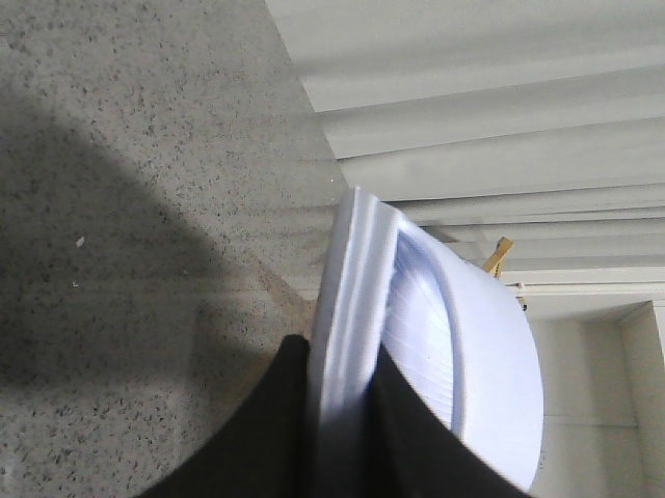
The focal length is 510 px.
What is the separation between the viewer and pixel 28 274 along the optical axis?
0.196 metres

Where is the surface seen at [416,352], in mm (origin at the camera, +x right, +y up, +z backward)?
(28, -41, -170)

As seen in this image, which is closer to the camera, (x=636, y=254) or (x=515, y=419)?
(x=515, y=419)

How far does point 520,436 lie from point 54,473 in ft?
0.582

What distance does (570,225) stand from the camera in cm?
107.6

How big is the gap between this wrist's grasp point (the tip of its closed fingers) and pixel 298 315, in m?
0.433

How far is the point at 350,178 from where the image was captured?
0.833 meters

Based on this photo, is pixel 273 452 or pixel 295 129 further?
pixel 295 129

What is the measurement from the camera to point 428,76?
566 millimetres

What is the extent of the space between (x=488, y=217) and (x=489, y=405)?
95.5 centimetres

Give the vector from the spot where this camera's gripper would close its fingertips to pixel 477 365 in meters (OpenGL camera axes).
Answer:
(0.040, -0.005, -0.025)

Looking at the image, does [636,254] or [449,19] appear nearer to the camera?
[449,19]

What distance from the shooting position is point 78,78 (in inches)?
8.94

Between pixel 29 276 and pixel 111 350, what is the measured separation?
0.061m

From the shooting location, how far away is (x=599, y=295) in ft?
5.176

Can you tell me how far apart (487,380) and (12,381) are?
0.544 ft

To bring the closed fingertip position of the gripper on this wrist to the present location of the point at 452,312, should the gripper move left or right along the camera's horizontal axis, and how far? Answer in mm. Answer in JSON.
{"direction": "right", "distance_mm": 33}

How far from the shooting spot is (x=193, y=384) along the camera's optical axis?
0.317 meters

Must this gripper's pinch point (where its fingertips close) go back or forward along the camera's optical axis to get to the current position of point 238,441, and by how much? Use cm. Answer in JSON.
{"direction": "back", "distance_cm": 4.4}

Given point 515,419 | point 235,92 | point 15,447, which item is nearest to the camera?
point 515,419

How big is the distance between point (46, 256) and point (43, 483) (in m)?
0.088

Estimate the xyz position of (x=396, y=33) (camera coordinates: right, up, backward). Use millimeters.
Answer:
(66, 203, -537)

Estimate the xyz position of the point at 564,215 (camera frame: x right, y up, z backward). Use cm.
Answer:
(46.1, 2.6, -102.6)

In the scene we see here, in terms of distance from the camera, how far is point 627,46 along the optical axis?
1.696 ft

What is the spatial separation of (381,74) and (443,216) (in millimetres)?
535

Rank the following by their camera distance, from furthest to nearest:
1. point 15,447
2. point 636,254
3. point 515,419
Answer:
point 636,254 > point 15,447 > point 515,419

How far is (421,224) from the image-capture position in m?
1.100
